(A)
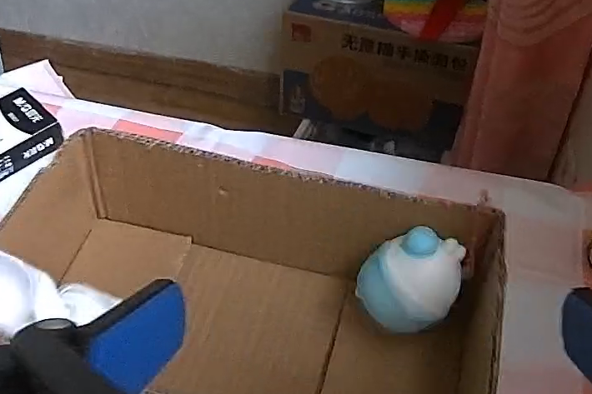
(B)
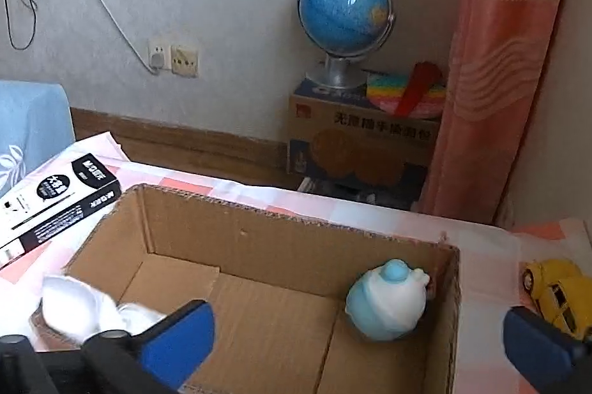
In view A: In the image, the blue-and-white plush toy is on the right.
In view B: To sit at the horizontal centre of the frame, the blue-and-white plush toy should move left.
